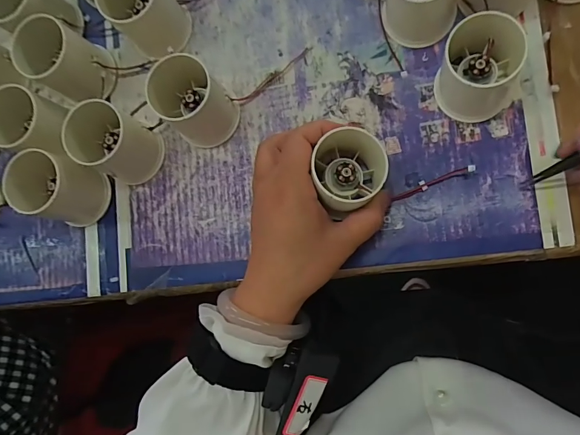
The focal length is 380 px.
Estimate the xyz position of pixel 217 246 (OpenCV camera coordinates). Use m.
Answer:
(-0.059, 0.026, 0.327)

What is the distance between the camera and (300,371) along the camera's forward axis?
25.8 cm

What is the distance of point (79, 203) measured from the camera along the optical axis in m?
0.338

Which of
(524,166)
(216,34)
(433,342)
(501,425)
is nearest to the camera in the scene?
(501,425)

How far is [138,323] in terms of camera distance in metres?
0.836

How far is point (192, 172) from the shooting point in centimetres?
34.2

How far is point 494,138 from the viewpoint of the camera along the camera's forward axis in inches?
11.03

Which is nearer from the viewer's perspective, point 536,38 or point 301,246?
point 301,246

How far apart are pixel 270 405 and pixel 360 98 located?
0.802 ft

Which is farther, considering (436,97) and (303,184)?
(436,97)

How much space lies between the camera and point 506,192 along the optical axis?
0.272m

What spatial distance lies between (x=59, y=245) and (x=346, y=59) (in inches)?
11.67

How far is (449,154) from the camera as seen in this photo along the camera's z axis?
0.946 feet

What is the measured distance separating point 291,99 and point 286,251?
141 millimetres

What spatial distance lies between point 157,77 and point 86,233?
150 millimetres

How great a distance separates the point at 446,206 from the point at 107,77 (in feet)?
1.011

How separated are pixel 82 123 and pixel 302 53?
0.609 ft

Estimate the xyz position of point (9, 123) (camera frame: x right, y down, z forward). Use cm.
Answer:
(-23.4, -7.7, 36.3)

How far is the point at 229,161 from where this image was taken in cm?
33.6

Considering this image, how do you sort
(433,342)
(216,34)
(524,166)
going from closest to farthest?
(524,166), (433,342), (216,34)

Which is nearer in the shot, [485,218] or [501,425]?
[501,425]

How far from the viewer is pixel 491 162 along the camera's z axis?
0.913ft

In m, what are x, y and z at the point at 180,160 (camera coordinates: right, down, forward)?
(-0.091, -0.047, 0.346)
